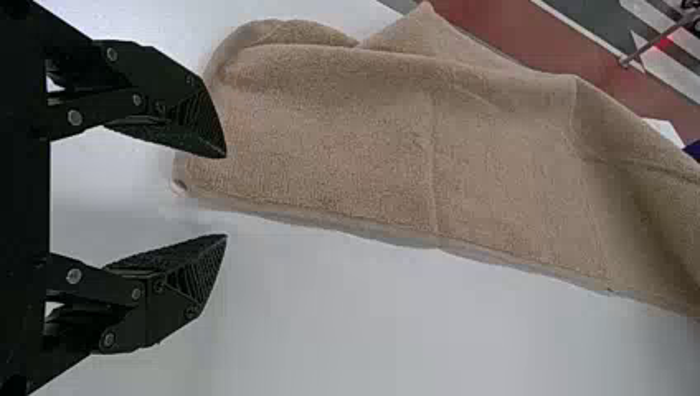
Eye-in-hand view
viewer distance to the towel at 347,141: 27.5 cm
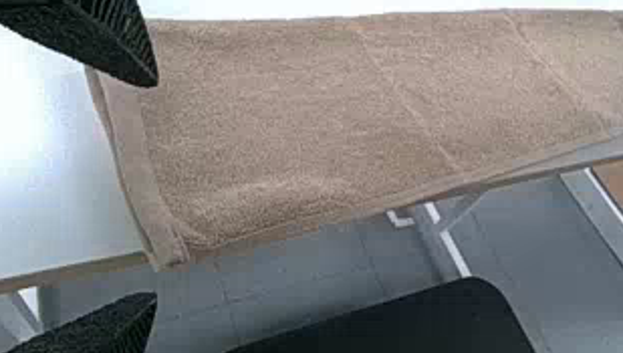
viewer distance to the tan terry-cloth towel at 303,101: 29.9 cm
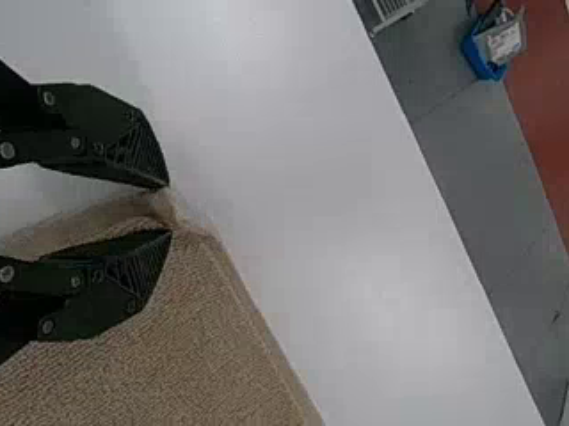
viewer distance to the towel at 187,336: 20.5 cm
